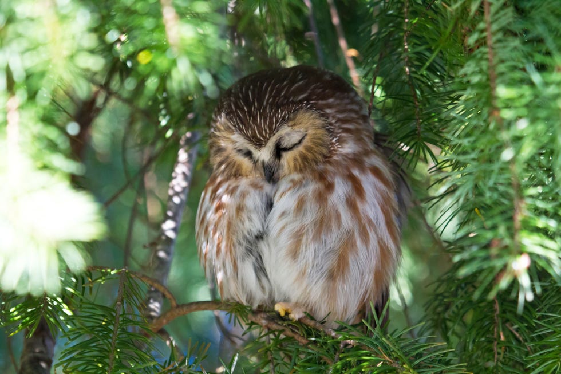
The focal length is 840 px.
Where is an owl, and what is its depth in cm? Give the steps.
Location: (299, 199)
Edges: (274, 70), (329, 325)
Apparent span = √((329 − 274)² + (325 − 70)²) = 261 px
Real span ≈ 15.0 cm
Depth = focal length × real span / apparent span = 840 × 15.0 / 261 = 48.3 cm
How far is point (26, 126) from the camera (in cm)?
34.5
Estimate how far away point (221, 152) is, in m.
0.507
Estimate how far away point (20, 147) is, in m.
0.342
